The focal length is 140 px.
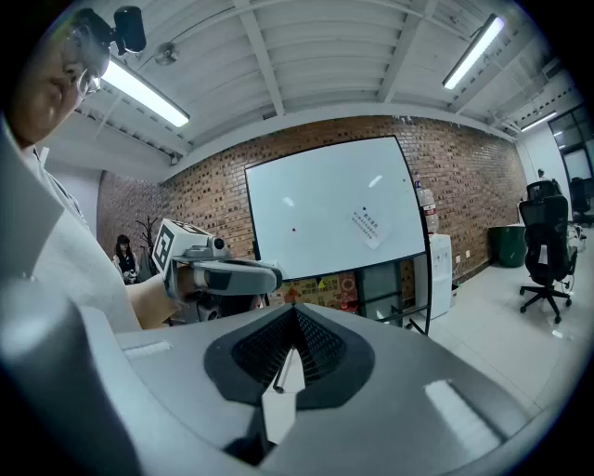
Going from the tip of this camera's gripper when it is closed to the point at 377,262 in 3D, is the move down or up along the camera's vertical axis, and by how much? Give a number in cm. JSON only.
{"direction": "down", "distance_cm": 12.0}

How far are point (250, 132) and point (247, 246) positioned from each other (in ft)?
4.852

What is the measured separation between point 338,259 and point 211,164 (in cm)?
195.7

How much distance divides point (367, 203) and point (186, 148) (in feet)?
8.354

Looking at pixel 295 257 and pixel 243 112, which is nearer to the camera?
pixel 295 257

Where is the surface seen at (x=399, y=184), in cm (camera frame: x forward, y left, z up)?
(80.0, -69.8, 35.0)

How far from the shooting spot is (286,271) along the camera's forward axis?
94.1cm

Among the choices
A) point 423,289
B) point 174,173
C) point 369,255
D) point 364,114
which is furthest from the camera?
point 174,173

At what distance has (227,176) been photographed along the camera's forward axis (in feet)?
5.160

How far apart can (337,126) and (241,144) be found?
3.987ft

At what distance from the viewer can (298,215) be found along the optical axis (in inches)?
36.31

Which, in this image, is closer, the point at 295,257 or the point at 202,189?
the point at 295,257

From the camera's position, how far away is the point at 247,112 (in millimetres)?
1503

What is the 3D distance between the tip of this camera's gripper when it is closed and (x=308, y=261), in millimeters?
819

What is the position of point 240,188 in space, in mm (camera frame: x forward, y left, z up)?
(1551, 663, 564)

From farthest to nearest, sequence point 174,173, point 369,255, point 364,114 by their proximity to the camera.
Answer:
point 174,173 → point 364,114 → point 369,255

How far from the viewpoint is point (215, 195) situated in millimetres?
1593

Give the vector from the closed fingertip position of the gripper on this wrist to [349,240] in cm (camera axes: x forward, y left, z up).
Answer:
(75.8, -34.2, 2.5)

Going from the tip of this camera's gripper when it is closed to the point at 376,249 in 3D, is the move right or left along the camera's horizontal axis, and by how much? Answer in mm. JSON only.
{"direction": "right", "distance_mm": 519}

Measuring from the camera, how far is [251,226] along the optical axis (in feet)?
5.045

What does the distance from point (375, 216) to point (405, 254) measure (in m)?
0.330

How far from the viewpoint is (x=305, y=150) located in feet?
2.992

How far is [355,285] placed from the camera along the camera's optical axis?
1.032m

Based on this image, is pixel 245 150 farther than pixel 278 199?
Yes

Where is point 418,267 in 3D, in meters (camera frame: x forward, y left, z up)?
(1.184, -1.268, -0.328)

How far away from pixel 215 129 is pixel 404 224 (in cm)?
253.3

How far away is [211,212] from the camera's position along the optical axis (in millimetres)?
1602
